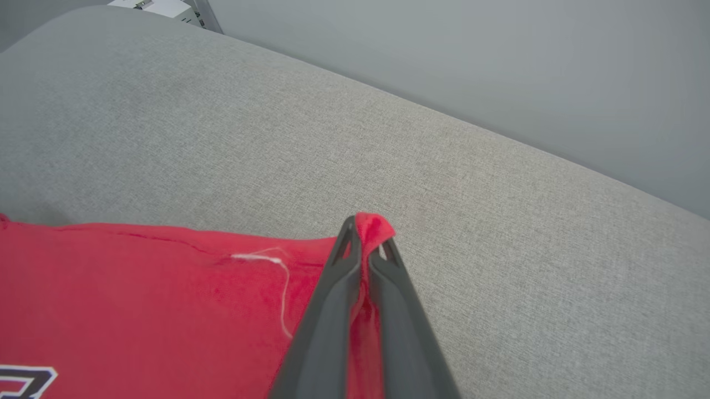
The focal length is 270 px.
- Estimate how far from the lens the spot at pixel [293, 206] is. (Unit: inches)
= 9
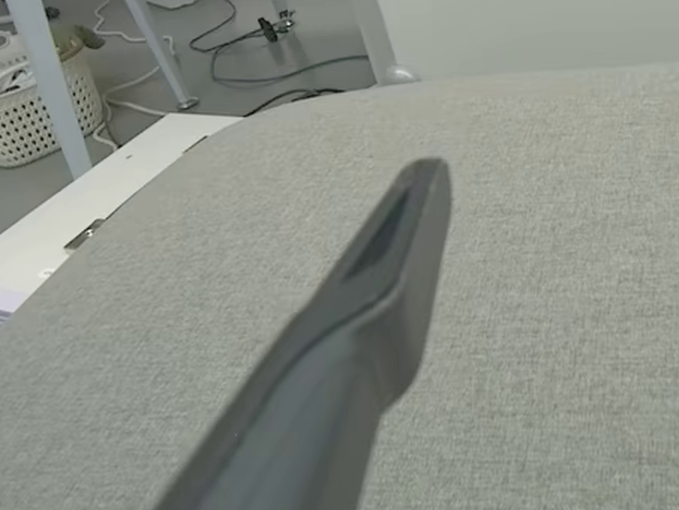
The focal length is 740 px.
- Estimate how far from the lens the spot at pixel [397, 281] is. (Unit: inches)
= 3
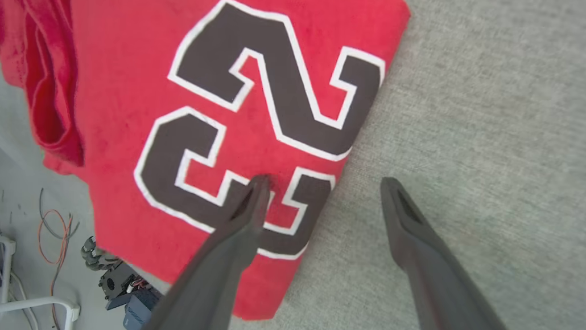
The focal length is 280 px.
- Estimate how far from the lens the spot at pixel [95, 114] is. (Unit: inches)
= 5
